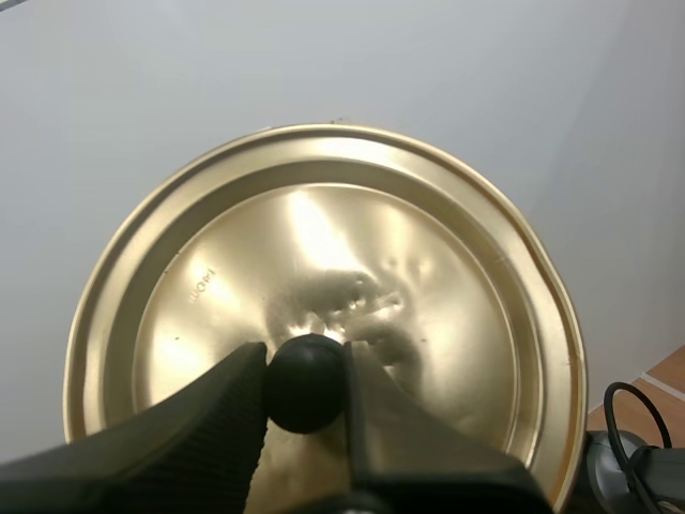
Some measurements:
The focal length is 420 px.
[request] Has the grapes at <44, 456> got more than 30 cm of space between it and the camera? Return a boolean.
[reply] Not in frame.
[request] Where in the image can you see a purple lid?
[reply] Not visible.
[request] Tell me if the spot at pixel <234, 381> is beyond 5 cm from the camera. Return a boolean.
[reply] True
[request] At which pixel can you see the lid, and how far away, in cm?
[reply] <320, 257>, 14.7 cm
